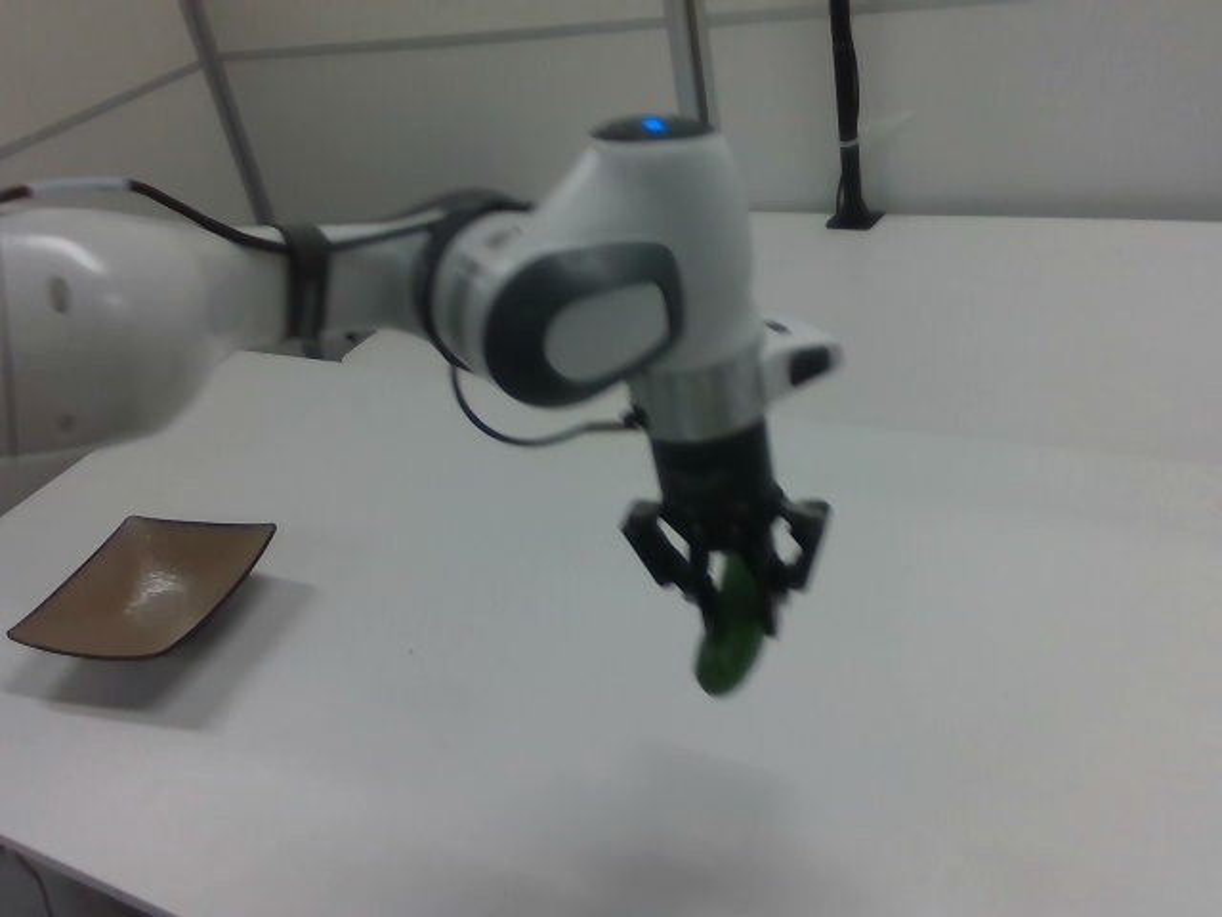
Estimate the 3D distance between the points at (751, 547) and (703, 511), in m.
0.05
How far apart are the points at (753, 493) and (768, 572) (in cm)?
6.9
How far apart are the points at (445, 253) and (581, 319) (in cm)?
9.8
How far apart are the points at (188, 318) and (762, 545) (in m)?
0.38
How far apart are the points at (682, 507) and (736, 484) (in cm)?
3.8
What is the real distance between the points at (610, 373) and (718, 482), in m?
0.13
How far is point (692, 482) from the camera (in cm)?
69.6
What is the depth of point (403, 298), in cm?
66.4
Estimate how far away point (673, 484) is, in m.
0.70
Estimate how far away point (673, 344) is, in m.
0.64
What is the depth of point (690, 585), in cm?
78.1
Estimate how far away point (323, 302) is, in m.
0.64
